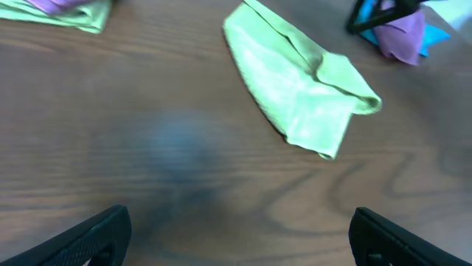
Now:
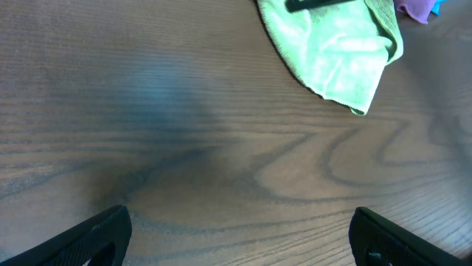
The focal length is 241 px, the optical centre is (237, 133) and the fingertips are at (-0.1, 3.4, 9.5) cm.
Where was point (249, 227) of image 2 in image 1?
[264, 260]
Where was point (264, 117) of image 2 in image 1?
[269, 157]
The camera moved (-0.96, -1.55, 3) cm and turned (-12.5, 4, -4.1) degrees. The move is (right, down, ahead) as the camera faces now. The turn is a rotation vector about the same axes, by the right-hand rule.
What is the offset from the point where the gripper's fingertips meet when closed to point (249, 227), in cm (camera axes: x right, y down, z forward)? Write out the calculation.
Match in image 1: (264, 260)
Lens distortion: small
Corrected for the turn = (264, 260) rotated by (12.5, -4, 4.1) degrees = (239, 199)
Disparity in y = 199 − 227 = -28 px
Pixels from centre = 199 − 133 = 66 px
Depth = (focal length × move down − pixels from centre × move ahead) / disparity = (241 × (-1.55) − 66 × 3) / (-28) = (-373.55 − 198) / (-28) = -571.55 / (-28) = 20.4 cm
Right of the camera = (x − centre x) × depth / focal length = (249 − 237) × 20.4 / 241 = 1.0 cm
Down from the camera = (y − centre y) × depth / focal length = (227 − 133) × 20.4 / 241 = 8.0 cm
Offset = (right, down, depth) − fingertips = (1.0, 8.0, 20.4) − (-0.1, 3.4, 9.5) = (1.1, 4.6, 10.9) cm
Would the fingertips close on that exact spot? no
